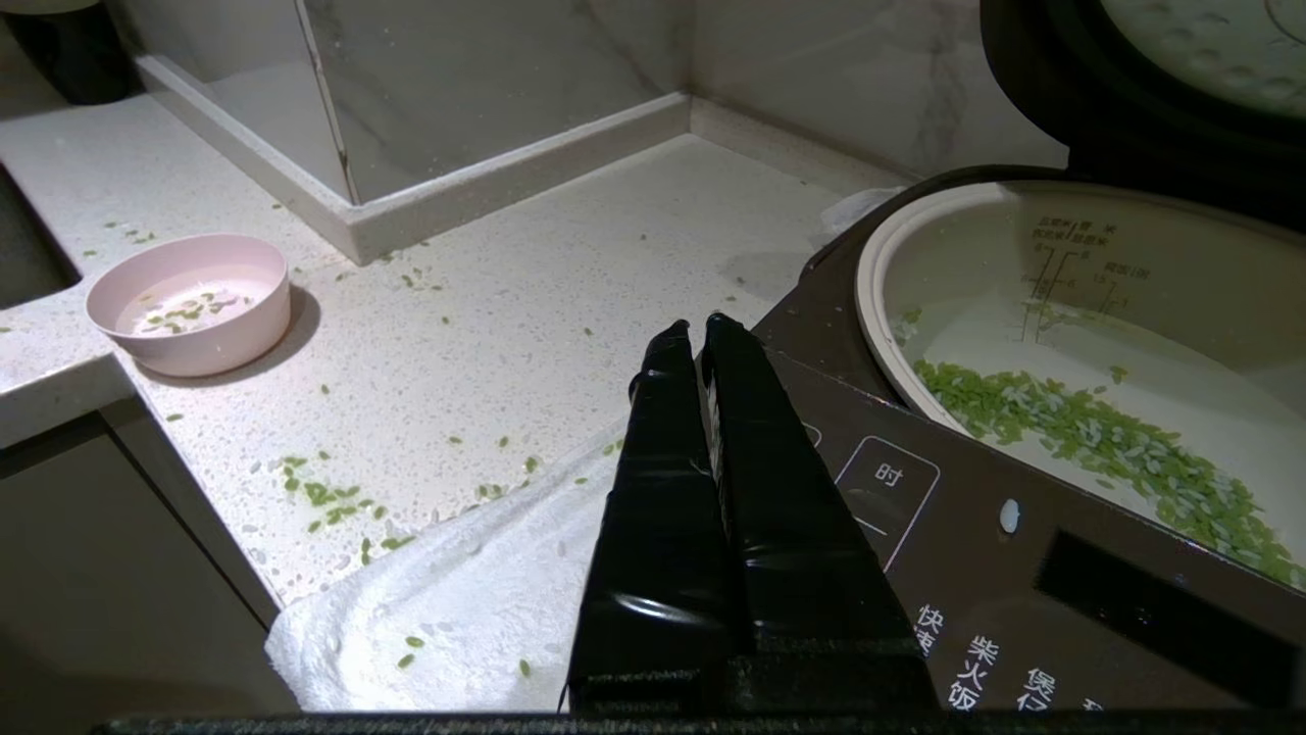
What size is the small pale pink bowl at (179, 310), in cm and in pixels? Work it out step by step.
True size ≈ 12.1 cm
Edge pixels: (101, 330), (287, 284)
Size in pixels = √((287 − 101)² + (330 − 284)²) = 192 px
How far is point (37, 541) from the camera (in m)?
0.512
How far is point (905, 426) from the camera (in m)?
0.170
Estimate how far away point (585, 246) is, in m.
0.594
